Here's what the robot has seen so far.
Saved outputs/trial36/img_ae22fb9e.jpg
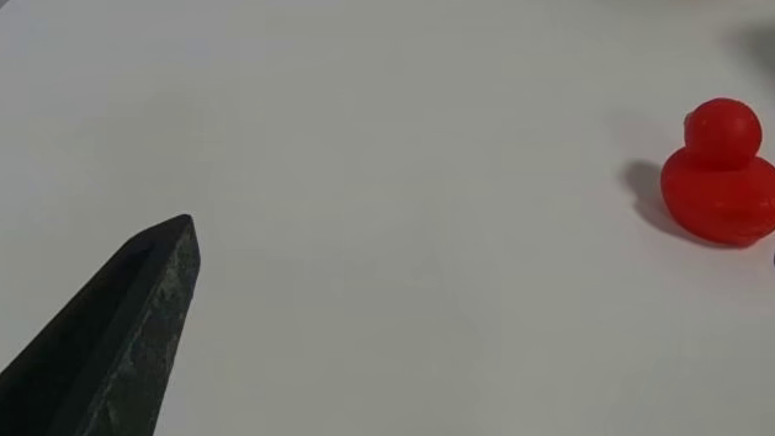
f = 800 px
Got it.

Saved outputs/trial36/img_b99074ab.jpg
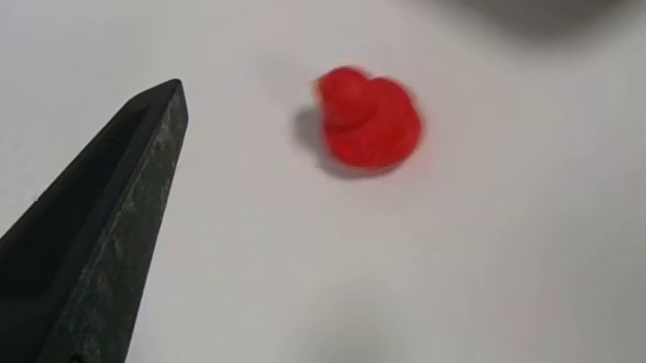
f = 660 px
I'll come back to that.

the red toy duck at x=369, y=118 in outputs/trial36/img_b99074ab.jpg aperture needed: 5 centimeters
